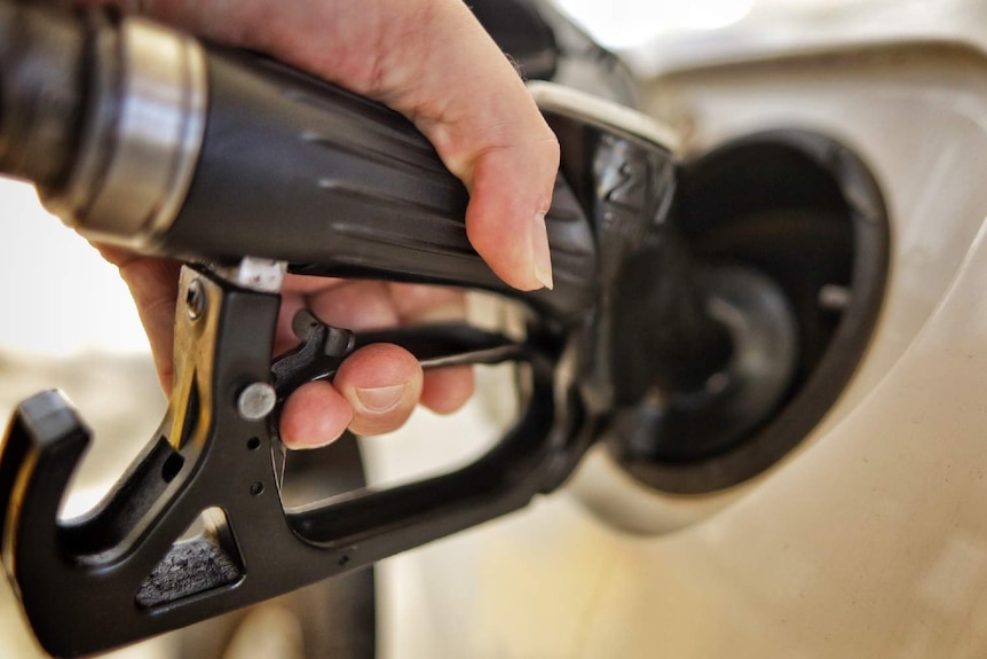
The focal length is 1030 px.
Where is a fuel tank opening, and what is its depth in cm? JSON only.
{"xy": [787, 296], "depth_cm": 41.9}
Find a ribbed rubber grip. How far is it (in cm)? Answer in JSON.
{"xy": [346, 191], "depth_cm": 25.5}
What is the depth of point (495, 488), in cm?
34.6
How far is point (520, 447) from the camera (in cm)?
36.5
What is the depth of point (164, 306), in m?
0.332
